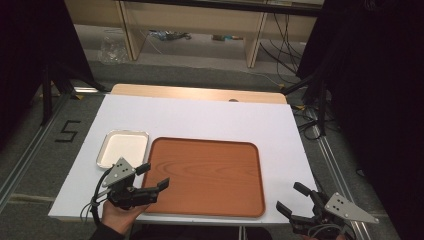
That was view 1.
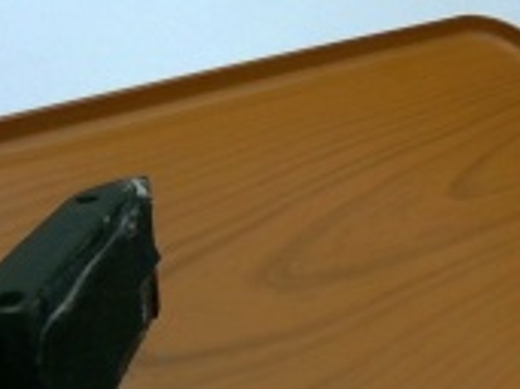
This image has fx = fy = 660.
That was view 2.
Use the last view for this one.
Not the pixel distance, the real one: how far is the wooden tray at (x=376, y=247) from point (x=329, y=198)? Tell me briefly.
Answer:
It's about 33 millimetres.
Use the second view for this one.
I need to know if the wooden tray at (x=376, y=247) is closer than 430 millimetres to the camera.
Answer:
Yes.
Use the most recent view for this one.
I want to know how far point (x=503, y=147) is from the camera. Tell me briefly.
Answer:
Somewhere near 342 millimetres.
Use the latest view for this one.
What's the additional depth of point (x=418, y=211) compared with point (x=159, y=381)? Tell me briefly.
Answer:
Looks like 72 millimetres.
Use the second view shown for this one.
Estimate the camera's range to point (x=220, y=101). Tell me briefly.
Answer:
Somewhere near 339 millimetres.
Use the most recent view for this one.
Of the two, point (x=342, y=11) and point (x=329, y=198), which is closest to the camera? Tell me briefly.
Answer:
Point (x=329, y=198) is closest.
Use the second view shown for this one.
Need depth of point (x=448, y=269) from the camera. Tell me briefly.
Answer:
The depth is 276 millimetres.
